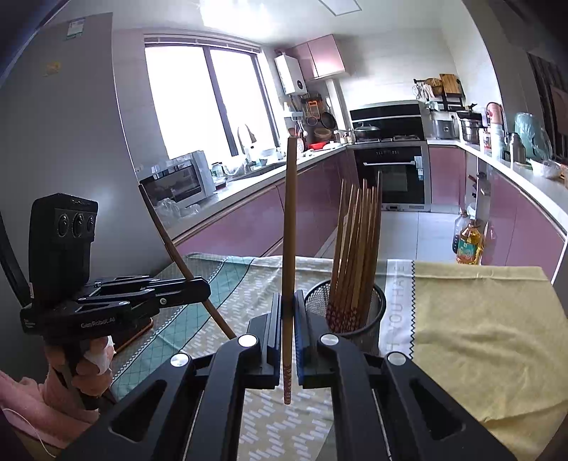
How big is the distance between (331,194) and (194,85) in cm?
155.2

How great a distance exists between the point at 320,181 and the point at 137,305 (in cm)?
173.8

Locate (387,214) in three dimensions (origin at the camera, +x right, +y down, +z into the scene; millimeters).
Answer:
(1123, -346, 2201)

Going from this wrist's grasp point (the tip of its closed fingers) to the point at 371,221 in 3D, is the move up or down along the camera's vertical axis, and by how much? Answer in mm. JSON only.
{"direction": "up", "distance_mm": 63}

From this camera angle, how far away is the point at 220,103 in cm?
157.2

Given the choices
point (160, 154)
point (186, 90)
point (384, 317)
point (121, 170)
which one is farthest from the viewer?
point (186, 90)

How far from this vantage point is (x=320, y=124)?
97.31 inches

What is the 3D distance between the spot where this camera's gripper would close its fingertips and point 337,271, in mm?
125

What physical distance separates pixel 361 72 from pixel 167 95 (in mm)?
2227

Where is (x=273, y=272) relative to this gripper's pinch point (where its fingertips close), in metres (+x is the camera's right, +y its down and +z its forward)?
(-0.027, 0.020, 0.321)

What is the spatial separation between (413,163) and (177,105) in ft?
7.21

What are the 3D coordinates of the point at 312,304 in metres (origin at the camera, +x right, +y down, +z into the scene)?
(0.031, 0.067, 0.241)

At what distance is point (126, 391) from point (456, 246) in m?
1.93

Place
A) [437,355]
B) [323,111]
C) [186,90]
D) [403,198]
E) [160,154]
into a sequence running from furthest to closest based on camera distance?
[323,111], [403,198], [186,90], [160,154], [437,355]

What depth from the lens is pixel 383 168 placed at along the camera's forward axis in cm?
204.6

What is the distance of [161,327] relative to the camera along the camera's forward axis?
376 millimetres

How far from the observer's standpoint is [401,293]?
0.31 metres

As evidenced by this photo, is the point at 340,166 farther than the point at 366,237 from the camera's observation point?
Yes

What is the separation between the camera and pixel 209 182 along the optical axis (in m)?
1.01

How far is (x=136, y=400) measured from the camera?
0.04 m

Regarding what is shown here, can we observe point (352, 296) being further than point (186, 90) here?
No

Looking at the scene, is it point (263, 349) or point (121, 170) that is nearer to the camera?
point (263, 349)

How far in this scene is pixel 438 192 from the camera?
1.83 metres

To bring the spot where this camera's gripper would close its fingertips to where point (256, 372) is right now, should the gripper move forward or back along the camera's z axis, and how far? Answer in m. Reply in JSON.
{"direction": "back", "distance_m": 0.062}

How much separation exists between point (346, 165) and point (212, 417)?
2.44 m

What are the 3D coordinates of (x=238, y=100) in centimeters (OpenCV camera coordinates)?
(-46.3, -142.2, 175.5)

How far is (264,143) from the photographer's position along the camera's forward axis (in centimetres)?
217.0
